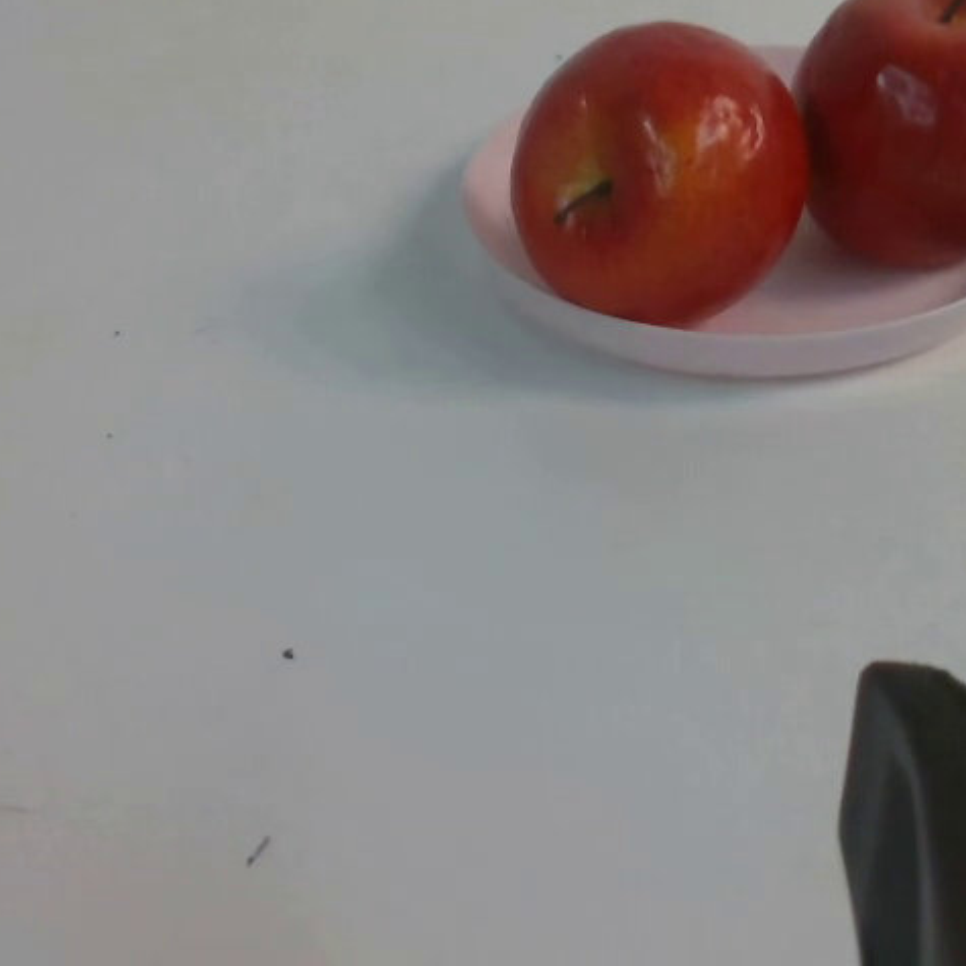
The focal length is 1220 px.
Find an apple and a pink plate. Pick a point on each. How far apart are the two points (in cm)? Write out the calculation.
Apple: at (661, 161), depth ≈ 30.5 cm
Pink plate: at (828, 314), depth ≈ 35.7 cm
Gap across the image ≈ 6.4 cm
Depth gap = 35.7 - 30.5 = 5.2 cm
Total distance = √(gap across the image² + depth gap²) = √(6.4² + 5.2²) = 8.2 cm
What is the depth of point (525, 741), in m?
0.263
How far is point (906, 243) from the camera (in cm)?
34.3
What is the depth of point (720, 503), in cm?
31.1
